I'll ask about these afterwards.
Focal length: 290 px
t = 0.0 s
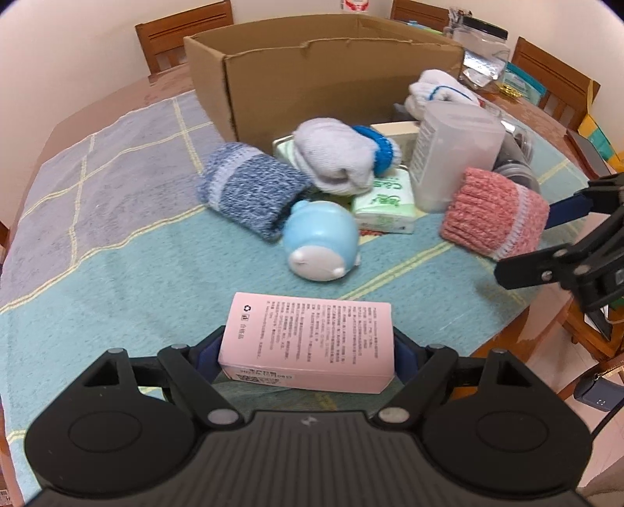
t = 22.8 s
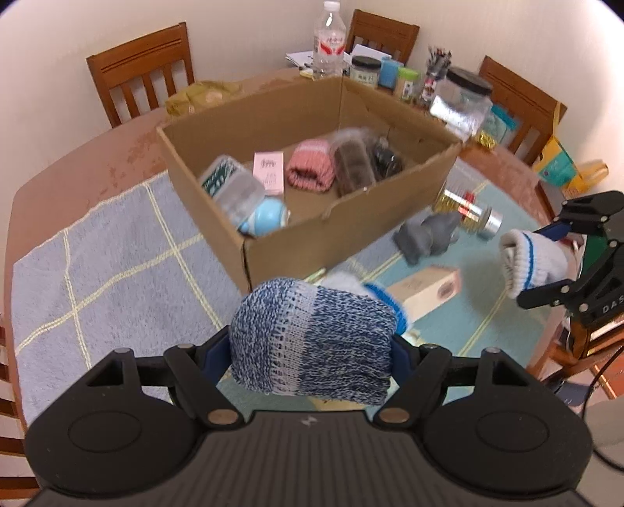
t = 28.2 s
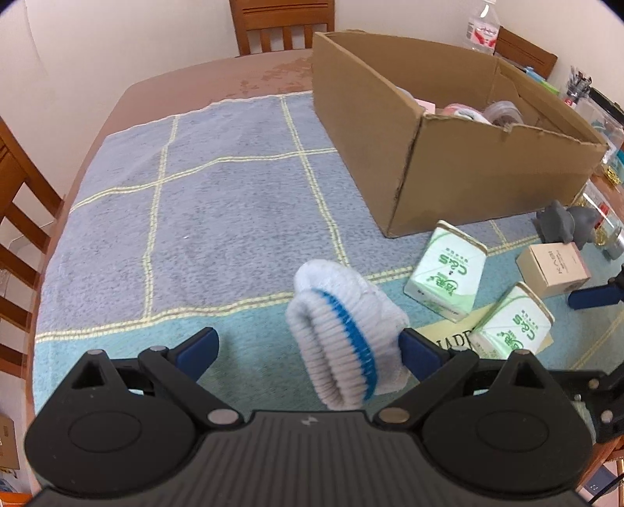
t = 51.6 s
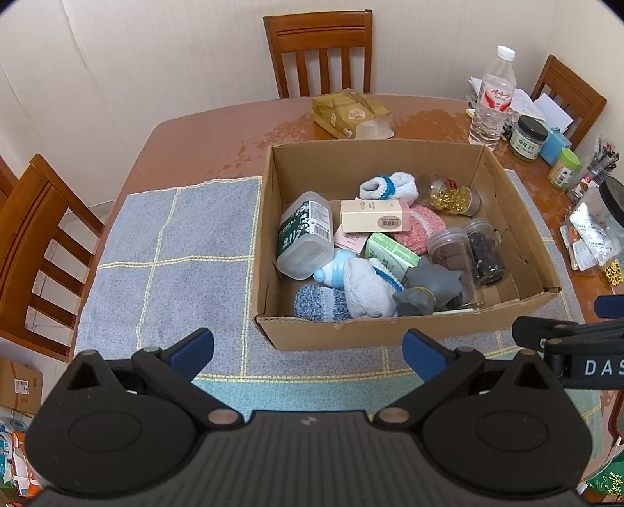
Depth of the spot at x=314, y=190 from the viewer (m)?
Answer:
0.377
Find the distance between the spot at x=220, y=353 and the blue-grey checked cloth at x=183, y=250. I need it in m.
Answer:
0.155
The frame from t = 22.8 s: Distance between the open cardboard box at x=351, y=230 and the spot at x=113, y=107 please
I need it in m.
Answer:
0.976
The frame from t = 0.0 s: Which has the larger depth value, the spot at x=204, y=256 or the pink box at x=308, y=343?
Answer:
spot at x=204, y=256
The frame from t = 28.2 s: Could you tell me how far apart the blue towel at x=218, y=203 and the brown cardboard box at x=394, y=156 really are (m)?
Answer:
0.141
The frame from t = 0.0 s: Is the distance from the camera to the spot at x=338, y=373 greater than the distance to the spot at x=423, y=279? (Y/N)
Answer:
N
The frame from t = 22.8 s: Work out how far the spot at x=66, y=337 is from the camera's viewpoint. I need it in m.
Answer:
0.221
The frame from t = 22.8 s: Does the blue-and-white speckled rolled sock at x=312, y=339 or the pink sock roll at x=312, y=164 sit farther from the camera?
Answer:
pink sock roll
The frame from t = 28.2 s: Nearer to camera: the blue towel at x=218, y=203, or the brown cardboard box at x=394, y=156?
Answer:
brown cardboard box
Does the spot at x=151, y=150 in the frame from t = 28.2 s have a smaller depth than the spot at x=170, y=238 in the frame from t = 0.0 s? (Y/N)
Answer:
N
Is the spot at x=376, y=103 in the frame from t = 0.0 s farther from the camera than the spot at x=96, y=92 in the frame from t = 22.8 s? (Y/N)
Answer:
N
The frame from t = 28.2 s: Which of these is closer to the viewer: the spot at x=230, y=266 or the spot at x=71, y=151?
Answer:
spot at x=230, y=266
